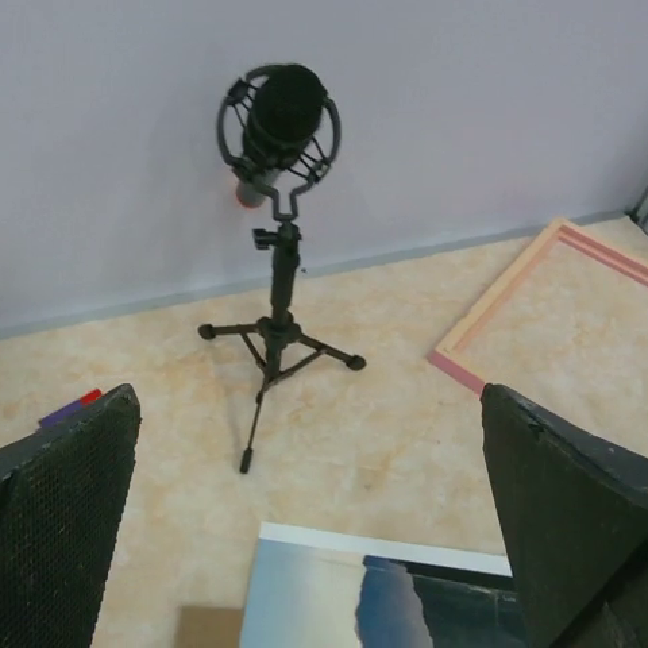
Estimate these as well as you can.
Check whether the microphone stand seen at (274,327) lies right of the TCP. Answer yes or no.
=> No
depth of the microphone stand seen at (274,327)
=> 20.2 inches
